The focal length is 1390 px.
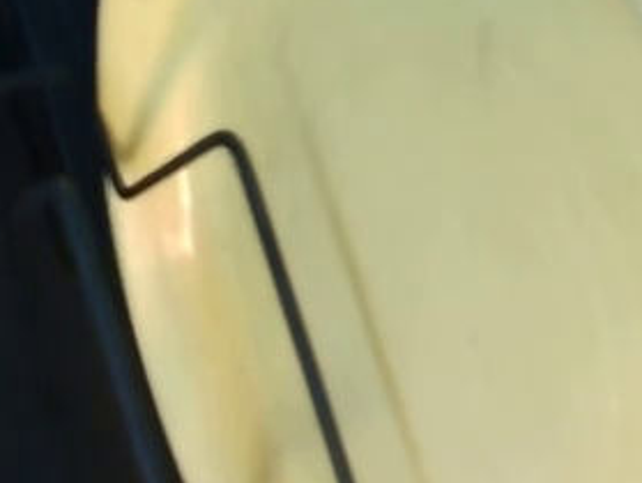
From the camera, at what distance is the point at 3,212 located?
335 millimetres

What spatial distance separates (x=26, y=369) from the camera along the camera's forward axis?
1.098 ft

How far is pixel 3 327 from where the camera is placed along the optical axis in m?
0.33

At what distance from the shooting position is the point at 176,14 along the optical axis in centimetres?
27.9

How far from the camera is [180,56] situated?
28.4 cm
